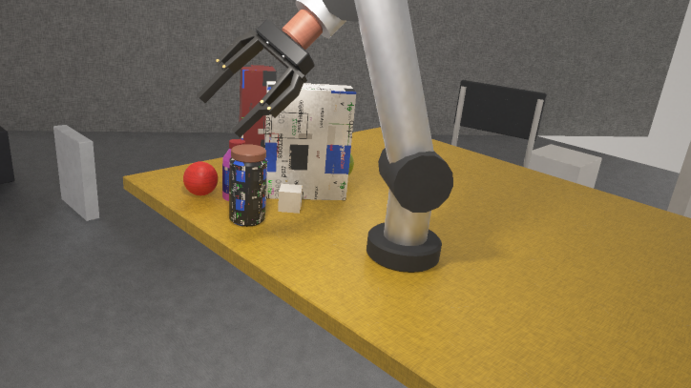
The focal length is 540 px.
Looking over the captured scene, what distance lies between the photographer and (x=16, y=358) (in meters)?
1.787

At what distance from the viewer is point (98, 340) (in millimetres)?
1913

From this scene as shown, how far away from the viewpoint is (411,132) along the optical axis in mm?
775

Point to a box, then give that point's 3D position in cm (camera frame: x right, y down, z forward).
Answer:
(311,142), at (-6.6, -9.9, 103.1)

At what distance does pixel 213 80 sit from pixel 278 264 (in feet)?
0.957

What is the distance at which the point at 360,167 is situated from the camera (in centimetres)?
129.3

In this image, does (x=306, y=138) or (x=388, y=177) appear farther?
(x=306, y=138)

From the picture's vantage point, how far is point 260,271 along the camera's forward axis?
813mm

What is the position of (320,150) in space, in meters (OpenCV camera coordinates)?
(-0.049, -0.085, 1.040)

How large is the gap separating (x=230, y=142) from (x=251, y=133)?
0.593ft

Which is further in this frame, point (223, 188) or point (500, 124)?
point (500, 124)

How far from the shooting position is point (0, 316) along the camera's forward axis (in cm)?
198.8

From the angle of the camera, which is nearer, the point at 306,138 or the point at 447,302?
the point at 447,302

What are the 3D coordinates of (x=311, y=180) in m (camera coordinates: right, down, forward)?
(-0.068, -0.027, 1.061)

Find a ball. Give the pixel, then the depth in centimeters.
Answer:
(200, 178), 100.7 centimeters

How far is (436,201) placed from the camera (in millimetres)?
808

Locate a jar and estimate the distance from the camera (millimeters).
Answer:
(247, 185), 902 millimeters

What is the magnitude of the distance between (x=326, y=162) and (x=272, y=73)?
0.247 metres

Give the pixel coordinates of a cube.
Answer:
(290, 198)

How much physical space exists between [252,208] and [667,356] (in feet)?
2.097

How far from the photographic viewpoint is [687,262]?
96.6cm
